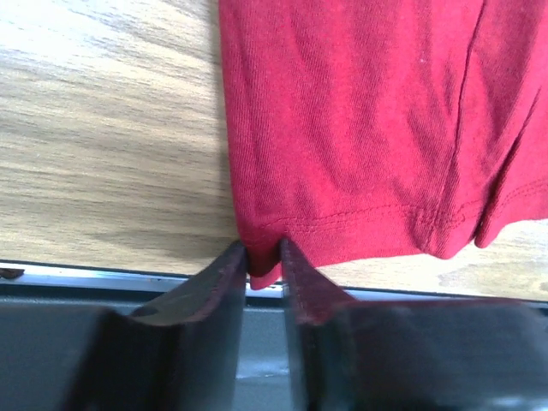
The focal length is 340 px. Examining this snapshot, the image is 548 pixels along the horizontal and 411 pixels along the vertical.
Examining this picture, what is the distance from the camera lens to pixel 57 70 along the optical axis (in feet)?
0.305

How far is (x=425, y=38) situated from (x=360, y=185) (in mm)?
58

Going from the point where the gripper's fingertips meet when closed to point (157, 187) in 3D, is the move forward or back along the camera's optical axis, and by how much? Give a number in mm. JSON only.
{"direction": "back", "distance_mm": 27}

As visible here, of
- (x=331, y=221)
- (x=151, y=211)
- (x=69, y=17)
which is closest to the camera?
(x=69, y=17)

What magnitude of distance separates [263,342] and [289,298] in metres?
0.125

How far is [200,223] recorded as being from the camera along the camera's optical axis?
0.450ft

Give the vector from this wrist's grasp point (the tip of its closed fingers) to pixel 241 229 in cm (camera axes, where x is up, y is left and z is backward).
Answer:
(0.8, 0.8, 1.1)

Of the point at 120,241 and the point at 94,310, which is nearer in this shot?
the point at 94,310

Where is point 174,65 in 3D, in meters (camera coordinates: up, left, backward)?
(0.043, 0.031, -0.100)

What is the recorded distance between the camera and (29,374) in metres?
0.030

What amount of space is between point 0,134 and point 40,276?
6.7 centimetres

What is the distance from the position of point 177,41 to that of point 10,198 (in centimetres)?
7.7

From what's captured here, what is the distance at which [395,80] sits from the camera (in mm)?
116

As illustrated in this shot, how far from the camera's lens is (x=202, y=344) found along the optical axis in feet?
0.207

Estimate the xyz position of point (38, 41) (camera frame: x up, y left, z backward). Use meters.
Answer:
(0.045, 0.063, -0.088)

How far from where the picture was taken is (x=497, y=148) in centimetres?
14.0

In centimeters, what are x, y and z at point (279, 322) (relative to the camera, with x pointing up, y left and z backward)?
(-6.4, -0.2, -19.1)

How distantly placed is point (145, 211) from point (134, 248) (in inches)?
0.77

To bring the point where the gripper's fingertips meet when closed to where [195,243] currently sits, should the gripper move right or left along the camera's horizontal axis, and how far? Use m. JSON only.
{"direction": "left", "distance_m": 0.029}

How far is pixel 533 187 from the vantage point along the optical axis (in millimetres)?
164

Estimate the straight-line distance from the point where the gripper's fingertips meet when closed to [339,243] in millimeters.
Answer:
36

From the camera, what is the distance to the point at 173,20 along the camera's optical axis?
0.305ft

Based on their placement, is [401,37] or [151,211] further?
[151,211]

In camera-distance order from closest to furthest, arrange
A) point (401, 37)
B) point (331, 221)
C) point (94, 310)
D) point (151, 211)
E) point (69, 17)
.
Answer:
1. point (94, 310)
2. point (69, 17)
3. point (401, 37)
4. point (151, 211)
5. point (331, 221)

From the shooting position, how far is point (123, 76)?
98 mm

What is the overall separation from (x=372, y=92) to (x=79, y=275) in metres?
0.141
